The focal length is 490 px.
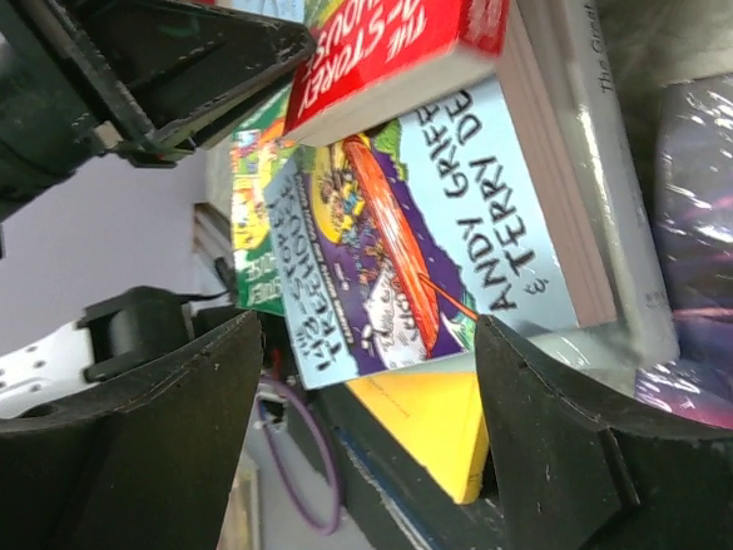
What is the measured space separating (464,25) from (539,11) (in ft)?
0.159

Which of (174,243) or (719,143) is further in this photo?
(174,243)

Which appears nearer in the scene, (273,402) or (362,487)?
(362,487)

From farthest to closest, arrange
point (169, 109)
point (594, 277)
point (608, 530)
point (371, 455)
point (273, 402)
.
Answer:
1. point (273, 402)
2. point (371, 455)
3. point (169, 109)
4. point (594, 277)
5. point (608, 530)

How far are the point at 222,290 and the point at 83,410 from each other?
55.3 centimetres

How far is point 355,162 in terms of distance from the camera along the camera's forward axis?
21.6 cm

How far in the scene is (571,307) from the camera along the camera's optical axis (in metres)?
0.134

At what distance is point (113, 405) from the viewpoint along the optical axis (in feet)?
0.266

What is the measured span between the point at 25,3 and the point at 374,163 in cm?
15.0

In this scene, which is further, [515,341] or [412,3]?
[412,3]

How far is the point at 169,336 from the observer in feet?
1.323

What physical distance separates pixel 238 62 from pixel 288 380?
0.297 meters

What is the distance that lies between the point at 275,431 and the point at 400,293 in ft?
1.191

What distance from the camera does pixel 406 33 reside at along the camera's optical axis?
145 mm

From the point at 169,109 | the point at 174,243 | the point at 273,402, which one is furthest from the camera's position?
the point at 174,243

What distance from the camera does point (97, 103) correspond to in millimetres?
207

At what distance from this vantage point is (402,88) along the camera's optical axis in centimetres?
15.5

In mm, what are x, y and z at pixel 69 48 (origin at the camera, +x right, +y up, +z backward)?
(-118, 90, -196)

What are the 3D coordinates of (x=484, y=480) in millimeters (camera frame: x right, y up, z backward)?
(61, -106, -252)

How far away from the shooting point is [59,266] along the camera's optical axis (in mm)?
630

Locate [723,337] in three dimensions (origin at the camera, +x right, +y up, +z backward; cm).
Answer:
(10.1, -1.8, -13.4)

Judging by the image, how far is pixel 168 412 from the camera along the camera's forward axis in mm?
89

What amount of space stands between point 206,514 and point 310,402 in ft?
1.045
